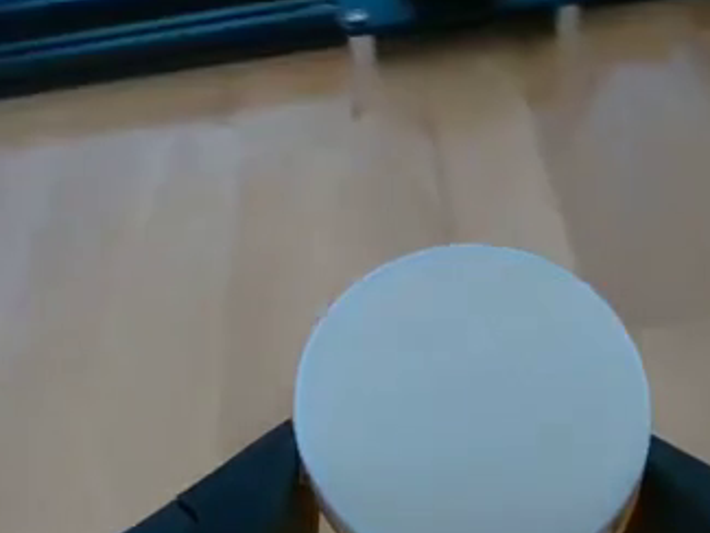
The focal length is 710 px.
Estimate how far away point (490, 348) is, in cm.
9.1
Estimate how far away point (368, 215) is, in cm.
30.9
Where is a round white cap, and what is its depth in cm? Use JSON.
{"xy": [472, 392], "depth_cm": 8.9}
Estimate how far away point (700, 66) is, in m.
0.341
